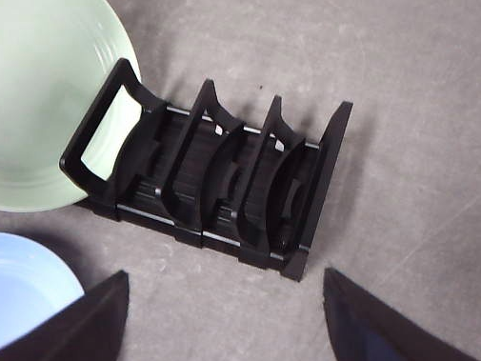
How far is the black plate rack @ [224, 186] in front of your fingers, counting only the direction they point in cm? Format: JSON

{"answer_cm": 22.6}

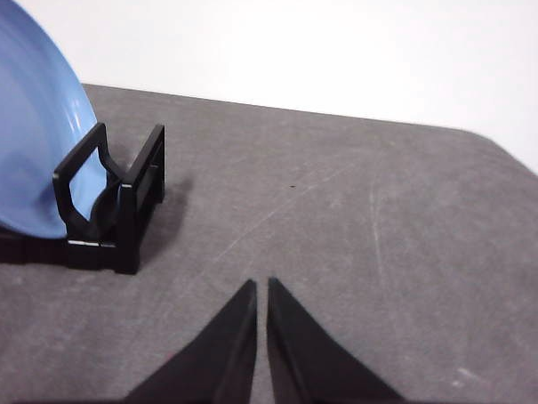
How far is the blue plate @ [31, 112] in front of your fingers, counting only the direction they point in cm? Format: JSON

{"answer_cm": 24.6}

